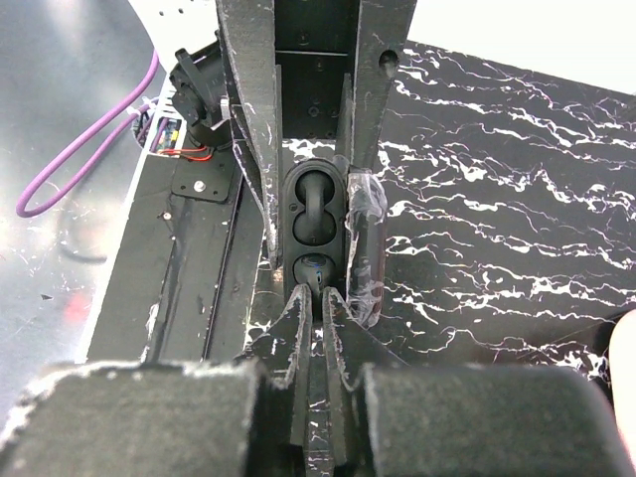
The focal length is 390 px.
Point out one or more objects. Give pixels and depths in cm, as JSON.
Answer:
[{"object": "charging case", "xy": [316, 229], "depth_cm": 14.5}]

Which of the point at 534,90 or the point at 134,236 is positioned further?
the point at 534,90

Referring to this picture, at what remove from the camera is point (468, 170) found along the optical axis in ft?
1.913

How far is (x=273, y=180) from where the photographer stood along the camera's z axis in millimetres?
149

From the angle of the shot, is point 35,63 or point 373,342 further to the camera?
point 35,63

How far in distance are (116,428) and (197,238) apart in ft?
1.525

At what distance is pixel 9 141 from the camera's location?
47.4 centimetres

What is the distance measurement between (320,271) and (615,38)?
79.2cm

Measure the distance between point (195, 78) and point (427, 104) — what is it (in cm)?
37.5

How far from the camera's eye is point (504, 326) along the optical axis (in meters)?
0.509

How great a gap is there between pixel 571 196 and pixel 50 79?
2.527ft

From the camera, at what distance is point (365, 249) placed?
14.4cm

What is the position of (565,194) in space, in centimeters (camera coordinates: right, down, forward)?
(38.1, -7.6, 60.2)

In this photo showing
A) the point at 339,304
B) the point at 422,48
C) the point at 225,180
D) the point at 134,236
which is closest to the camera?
the point at 339,304

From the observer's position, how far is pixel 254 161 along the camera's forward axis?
6.55 inches

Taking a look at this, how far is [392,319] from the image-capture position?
0.486 meters

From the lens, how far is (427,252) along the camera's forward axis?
0.525 meters

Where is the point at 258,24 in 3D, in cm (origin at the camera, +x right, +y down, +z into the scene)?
(-2.2, -7.6, 13.5)
